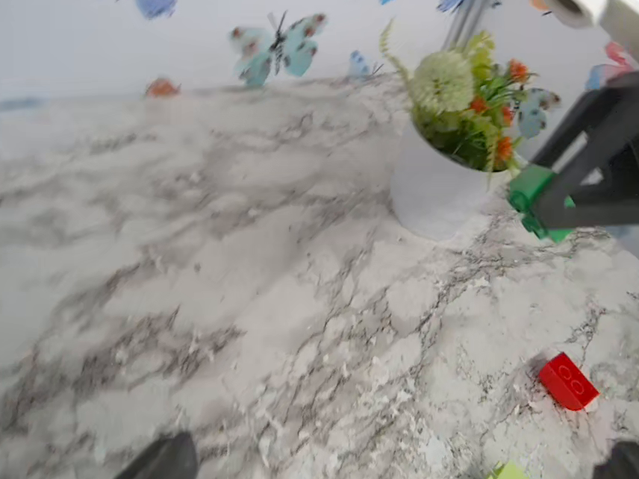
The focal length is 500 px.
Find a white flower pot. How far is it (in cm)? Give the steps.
Position in the image: (437, 189)
Edge pixels: (396, 164), (469, 217)
Span in the image = √((469 − 396)² + (217 − 164)²) = 90 px
Actual span ≈ 9.8 cm
Distance = focal length × actual span ÷ span in the image = 500 × 9.8 ÷ 90 = 54.4 cm
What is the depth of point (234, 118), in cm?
62.7
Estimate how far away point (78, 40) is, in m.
0.52
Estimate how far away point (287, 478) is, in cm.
35.1
